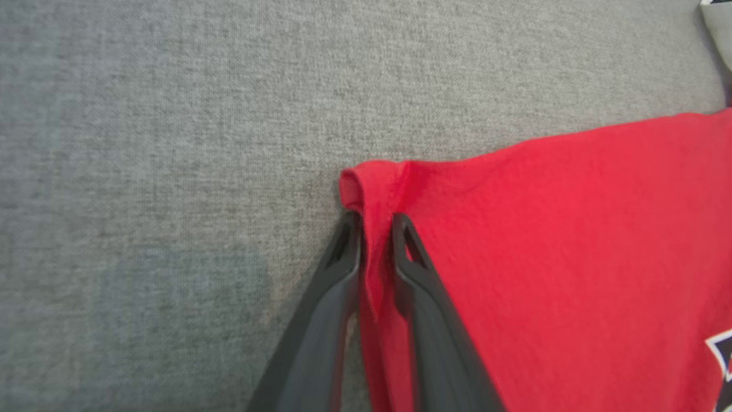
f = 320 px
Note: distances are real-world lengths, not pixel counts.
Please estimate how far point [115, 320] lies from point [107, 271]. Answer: roughly 1 cm
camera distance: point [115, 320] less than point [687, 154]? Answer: yep
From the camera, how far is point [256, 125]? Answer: roughly 9 cm
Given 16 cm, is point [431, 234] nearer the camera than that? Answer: yep
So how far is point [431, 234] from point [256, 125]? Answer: roughly 6 cm
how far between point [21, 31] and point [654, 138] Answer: roughly 24 cm
